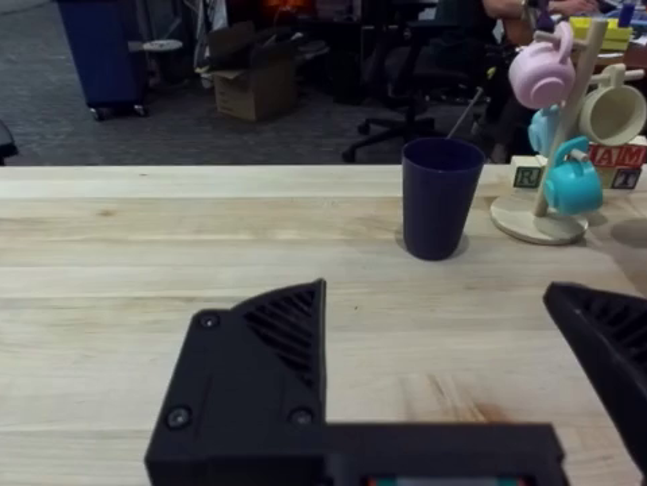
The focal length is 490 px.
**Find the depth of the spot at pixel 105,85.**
approximately 2.780 m

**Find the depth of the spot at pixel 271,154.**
approximately 2.497 m

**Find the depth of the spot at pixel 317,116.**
approximately 2.884 m

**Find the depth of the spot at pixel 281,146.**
approximately 2.567 m

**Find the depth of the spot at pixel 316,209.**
approximately 0.584 m

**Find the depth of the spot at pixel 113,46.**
approximately 2.658 m

